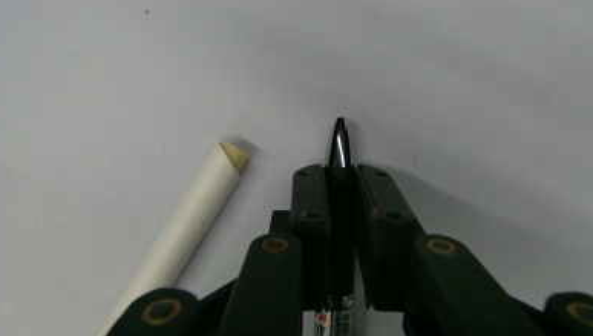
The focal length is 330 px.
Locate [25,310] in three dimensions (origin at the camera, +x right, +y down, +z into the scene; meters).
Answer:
(-0.096, 0.050, 0.119)

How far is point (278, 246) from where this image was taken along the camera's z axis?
0.072m

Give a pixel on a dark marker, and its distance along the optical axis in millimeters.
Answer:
(337, 144), 102 millimeters

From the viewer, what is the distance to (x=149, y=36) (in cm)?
12.3

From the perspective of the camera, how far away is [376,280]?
0.075 meters

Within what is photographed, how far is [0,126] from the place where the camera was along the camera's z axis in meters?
0.126

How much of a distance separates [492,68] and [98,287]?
155 mm

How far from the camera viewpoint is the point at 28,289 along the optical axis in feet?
0.393

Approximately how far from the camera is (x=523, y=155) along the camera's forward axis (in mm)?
107

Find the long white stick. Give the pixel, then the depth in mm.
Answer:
(189, 214), 108 mm

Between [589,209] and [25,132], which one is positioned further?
[25,132]

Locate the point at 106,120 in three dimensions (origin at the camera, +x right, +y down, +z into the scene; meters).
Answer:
(-0.069, -0.017, 0.122)

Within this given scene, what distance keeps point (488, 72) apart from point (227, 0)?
9.5 cm

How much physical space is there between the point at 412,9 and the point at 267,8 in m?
0.051

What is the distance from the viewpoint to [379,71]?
114mm

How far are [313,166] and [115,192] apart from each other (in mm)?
72

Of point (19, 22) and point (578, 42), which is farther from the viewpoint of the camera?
point (19, 22)

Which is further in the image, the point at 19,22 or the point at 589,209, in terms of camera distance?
the point at 19,22

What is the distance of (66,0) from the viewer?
12.7 cm
